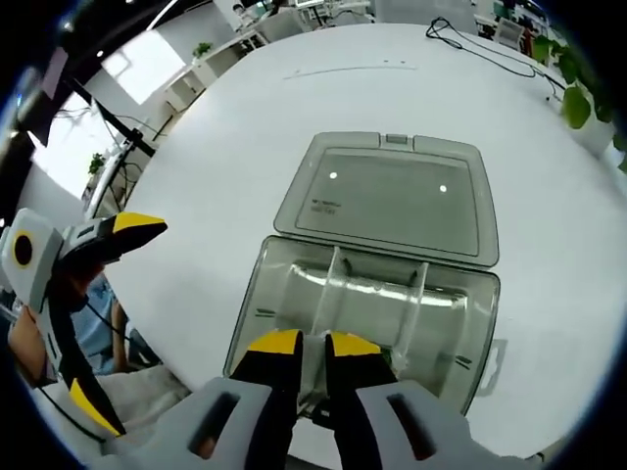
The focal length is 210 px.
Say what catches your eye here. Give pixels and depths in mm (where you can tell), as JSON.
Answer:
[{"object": "box", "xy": [480, 324], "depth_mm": 111}, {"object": "clear divider", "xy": [328, 284]}]

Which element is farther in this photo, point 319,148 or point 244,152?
point 244,152

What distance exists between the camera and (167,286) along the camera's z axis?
232 mm

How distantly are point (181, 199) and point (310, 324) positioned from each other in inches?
11.53

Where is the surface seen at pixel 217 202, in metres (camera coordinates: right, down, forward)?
(-0.128, -0.050, 0.252)

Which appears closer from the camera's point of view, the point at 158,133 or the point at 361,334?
the point at 361,334

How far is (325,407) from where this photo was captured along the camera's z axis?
0.105m

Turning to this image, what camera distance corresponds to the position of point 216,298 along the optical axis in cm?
19.6

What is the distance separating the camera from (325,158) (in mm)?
183

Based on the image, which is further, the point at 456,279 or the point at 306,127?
the point at 306,127

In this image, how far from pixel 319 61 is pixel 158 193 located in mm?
476

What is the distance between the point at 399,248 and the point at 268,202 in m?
0.147

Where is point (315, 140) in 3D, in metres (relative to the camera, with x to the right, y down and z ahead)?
(0.002, -0.098, 0.189)

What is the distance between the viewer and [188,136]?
40.8 cm

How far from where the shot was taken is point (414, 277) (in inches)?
5.05

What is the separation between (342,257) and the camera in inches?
5.59

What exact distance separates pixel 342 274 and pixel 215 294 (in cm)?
13.8

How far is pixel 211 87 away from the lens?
578mm
